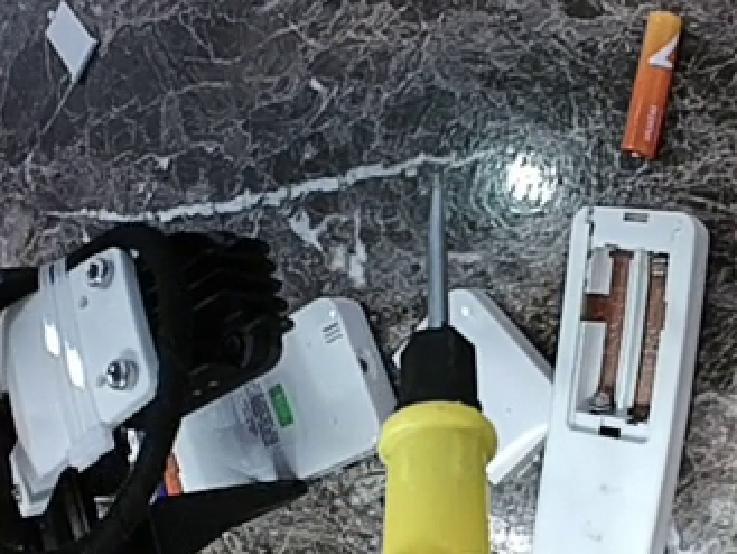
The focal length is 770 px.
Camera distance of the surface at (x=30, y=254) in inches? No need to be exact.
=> Approx. 16 inches.
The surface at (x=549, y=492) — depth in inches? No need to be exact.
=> Approx. 8 inches.
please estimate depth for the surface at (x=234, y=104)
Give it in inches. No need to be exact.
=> Approx. 12 inches.
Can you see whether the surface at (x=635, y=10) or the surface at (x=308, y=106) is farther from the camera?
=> The surface at (x=308, y=106).
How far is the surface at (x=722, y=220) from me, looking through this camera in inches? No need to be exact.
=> Approx. 8 inches.
